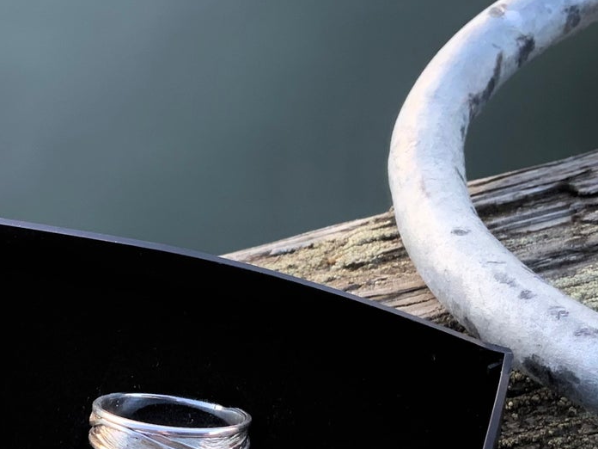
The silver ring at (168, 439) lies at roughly 0.19 m from the camera.
